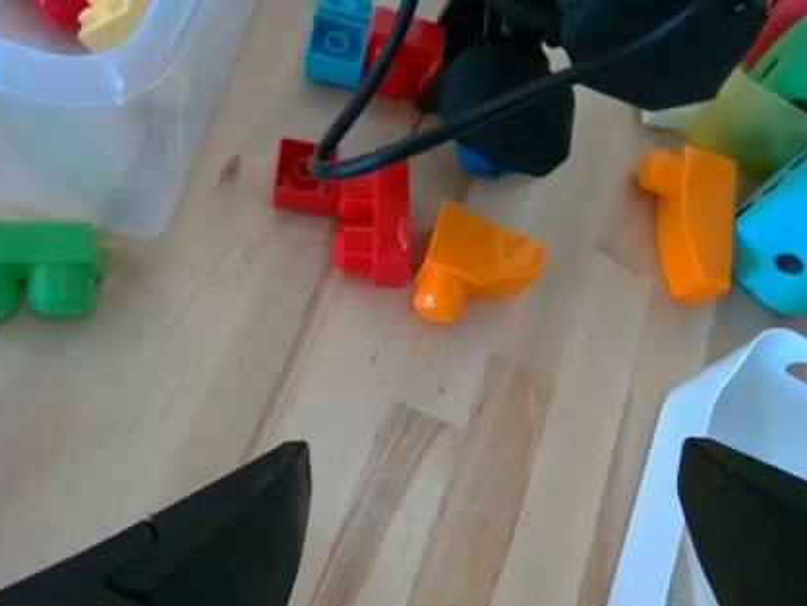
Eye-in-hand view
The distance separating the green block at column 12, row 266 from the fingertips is 268 millimeters.
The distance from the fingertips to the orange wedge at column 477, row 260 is 236 millimeters.
